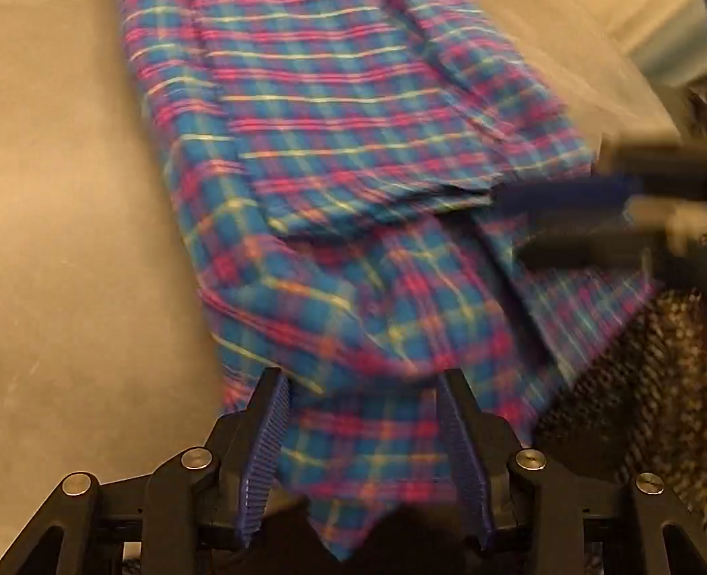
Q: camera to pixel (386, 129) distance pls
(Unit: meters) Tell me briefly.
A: About 0.19 meters.
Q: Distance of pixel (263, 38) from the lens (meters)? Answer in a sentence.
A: The camera is 0.19 meters from pixel (263, 38).
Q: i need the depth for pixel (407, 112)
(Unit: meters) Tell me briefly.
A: Estimated at 0.20 meters.
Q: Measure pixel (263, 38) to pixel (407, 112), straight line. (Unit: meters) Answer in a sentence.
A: The distance is about 0.09 meters.
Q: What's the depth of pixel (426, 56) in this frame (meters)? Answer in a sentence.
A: Pixel (426, 56) sits about 0.22 meters away.
